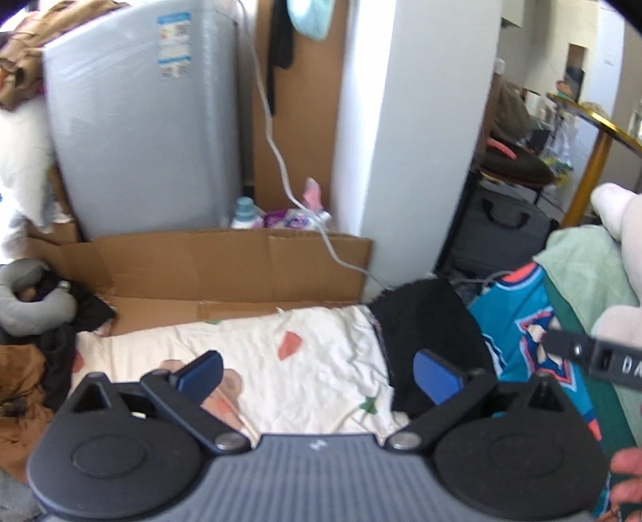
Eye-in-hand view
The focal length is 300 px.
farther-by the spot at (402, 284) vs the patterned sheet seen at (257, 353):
128 millimeters
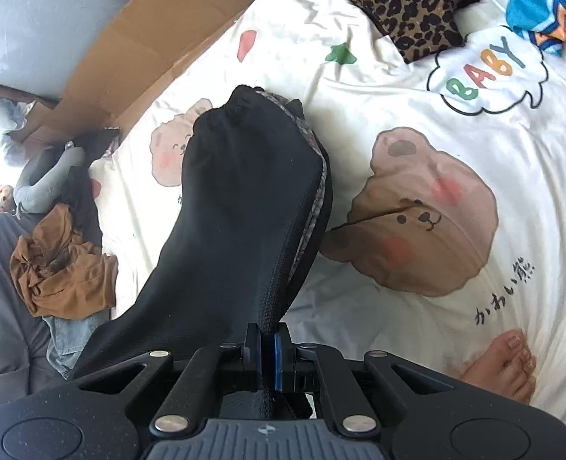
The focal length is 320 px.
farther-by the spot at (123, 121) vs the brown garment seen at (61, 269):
160 millimeters
